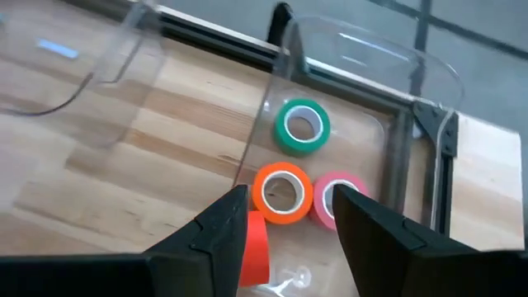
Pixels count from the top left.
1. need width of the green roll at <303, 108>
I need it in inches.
2.4
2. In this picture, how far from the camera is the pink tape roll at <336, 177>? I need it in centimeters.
27.9
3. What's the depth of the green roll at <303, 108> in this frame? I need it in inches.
11.7
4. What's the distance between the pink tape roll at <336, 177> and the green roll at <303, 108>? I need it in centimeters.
8.4
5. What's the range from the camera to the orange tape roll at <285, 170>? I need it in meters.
0.271
